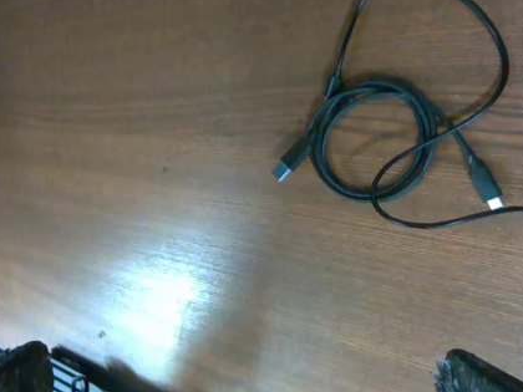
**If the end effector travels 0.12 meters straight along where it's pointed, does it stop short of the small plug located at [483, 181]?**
yes

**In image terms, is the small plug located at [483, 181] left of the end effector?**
no

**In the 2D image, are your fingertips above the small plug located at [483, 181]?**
no

